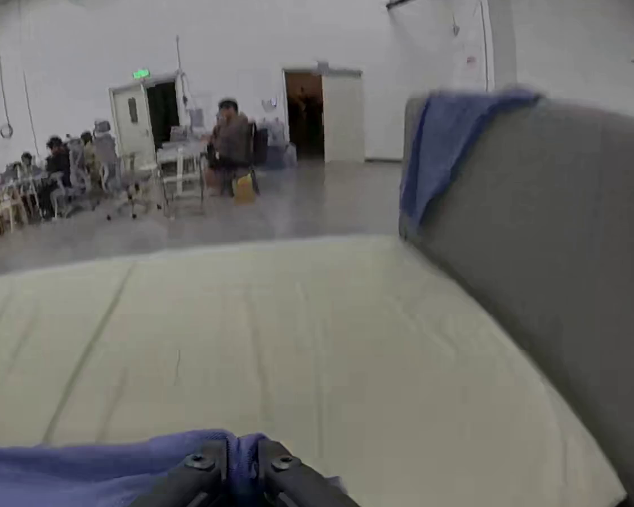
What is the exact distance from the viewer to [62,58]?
176.71 inches

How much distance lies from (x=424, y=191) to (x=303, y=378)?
2.093 ft

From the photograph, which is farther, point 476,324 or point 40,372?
point 476,324

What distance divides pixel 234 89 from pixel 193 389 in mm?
6644

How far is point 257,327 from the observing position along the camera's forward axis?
63.6 centimetres

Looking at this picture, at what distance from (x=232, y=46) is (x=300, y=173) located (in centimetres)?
301.2

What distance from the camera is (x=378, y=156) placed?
7.183 m

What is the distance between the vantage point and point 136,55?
5.044m

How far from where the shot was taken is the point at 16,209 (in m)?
3.396

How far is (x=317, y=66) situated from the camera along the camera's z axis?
6.117 m

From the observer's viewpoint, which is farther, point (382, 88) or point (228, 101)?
point (382, 88)

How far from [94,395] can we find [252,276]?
51.5 centimetres

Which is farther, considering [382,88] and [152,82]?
[382,88]

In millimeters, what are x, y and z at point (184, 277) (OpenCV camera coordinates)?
(-366, 61, 835)

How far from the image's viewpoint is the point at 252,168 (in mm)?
3985

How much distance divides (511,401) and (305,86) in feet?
22.597

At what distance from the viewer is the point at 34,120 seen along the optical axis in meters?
4.727

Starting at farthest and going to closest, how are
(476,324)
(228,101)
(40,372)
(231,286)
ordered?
(228,101) → (231,286) → (476,324) → (40,372)

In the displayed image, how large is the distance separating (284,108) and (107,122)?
12.993 feet

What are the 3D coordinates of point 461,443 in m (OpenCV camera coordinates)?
(0.233, 0.262, 0.396)

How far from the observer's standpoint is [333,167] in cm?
639.6

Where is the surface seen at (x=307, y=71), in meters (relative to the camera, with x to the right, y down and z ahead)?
(-0.012, -3.792, 6.129)

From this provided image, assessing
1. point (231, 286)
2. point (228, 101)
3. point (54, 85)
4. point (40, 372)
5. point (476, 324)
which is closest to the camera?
point (40, 372)
